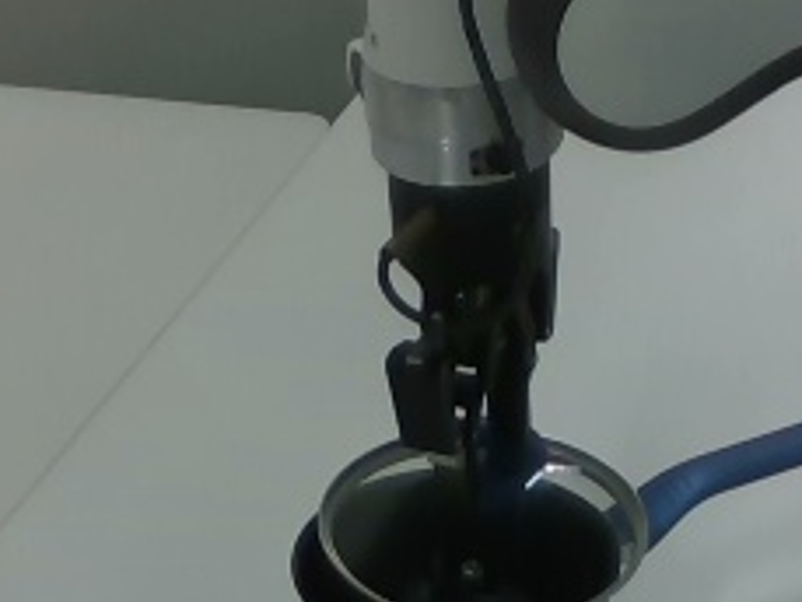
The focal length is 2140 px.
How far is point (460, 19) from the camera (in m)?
0.88
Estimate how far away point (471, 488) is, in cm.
104.2
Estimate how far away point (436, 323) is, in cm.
98.4
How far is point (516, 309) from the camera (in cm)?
102.1
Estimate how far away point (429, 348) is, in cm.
97.4
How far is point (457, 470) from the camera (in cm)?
103.0
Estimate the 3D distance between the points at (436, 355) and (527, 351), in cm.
9.2
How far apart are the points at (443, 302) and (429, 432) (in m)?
0.06
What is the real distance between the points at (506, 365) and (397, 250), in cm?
11.3
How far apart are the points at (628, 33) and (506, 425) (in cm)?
33.5
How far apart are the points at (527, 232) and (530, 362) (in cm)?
11.5
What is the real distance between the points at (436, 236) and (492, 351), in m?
0.07
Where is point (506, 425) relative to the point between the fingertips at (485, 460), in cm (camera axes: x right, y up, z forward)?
1.2, 1.9, 1.7
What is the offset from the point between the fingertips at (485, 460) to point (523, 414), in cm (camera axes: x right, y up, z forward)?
2.0, 2.4, 0.7
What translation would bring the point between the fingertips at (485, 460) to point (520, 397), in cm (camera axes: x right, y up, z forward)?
1.8, 3.2, 0.1
